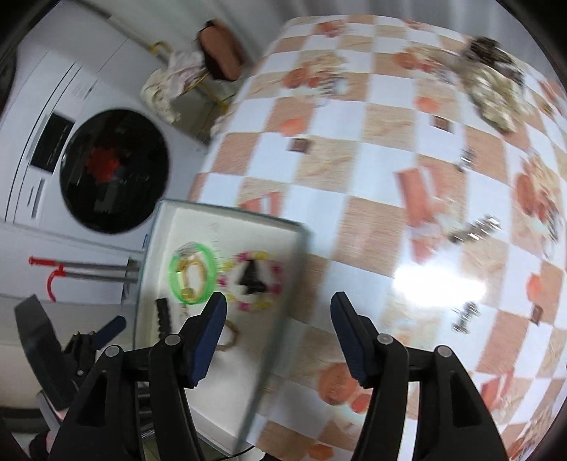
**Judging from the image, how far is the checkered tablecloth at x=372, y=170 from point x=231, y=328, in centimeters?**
22.5

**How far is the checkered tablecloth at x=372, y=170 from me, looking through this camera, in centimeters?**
19.9

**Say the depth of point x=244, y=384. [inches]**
8.2

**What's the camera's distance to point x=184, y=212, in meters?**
0.285

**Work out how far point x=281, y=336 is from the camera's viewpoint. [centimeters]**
20.6

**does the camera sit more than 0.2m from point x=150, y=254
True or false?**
True.

